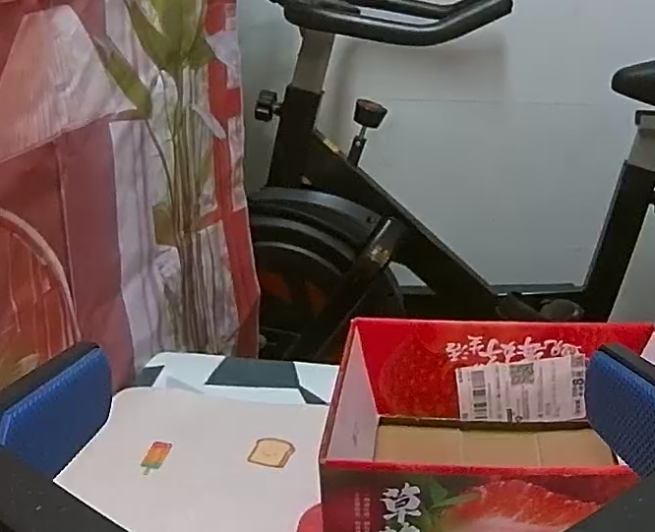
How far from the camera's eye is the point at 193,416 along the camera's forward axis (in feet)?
2.608

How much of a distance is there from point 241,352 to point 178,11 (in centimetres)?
54.2

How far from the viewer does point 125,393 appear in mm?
834

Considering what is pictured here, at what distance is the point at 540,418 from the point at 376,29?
543 mm

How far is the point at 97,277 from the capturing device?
2.492 ft

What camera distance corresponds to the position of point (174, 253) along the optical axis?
37.43 inches

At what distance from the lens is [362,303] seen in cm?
130.3

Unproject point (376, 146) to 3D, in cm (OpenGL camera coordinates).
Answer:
(10.0, 24.7, -150.3)

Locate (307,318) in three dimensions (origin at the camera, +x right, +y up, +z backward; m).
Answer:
(-0.037, -0.096, -1.344)

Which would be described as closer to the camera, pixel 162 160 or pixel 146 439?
pixel 146 439

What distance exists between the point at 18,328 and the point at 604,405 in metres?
0.583

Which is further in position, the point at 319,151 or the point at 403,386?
the point at 319,151

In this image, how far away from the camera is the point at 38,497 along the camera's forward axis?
74 mm

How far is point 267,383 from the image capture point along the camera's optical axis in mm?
865

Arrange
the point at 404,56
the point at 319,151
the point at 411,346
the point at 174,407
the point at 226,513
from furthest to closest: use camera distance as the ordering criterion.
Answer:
the point at 404,56, the point at 319,151, the point at 174,407, the point at 411,346, the point at 226,513

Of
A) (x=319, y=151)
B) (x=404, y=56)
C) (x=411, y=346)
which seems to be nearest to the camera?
(x=411, y=346)

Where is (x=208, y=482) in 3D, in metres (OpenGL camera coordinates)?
(-0.115, -0.212, -0.688)

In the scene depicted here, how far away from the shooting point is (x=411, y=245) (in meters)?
1.278

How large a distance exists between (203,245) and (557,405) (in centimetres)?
53.5

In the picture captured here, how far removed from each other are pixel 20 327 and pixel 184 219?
376 millimetres

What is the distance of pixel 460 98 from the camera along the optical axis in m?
1.432

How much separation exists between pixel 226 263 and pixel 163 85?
1.043 ft

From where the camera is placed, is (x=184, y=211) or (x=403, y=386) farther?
(x=184, y=211)
